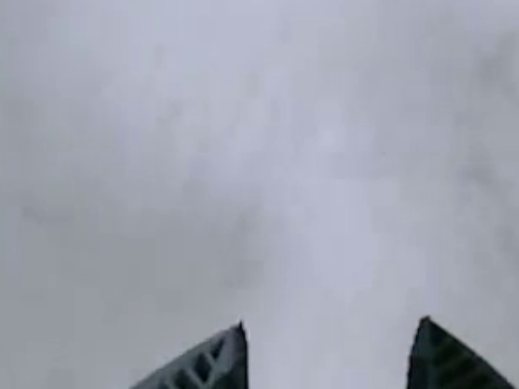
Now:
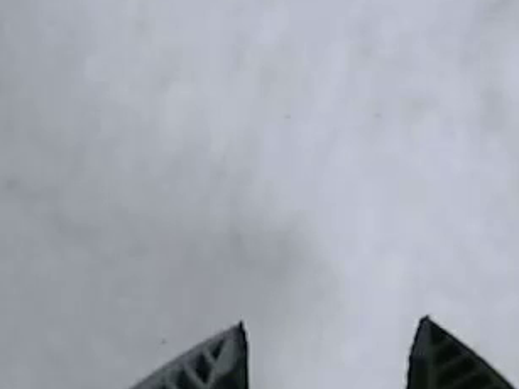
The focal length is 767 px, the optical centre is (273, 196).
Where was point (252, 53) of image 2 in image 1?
[264, 87]
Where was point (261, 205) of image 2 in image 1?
[267, 226]
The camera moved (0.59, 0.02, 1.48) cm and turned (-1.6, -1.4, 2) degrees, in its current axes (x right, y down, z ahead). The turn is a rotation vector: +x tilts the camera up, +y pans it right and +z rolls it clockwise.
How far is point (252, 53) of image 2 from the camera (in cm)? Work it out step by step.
Match in image 1: (264, 87)
Lens distortion: small
With the camera's turn undone = (264, 87) rotated by (1.6, 1.4, -2) degrees = (279, 65)
Disparity in x = 279 − 252 = 27 px
Pixels from centre = 279 − 273 = 6 px
Depth = (focal length × move right − pixels from centre × move ahead) / disparity = (767 × 0.59 − 6 × 1.48) / 27 = (452.53 − 8.88) / 27 = 443.65 / 27 = 16.4 cm
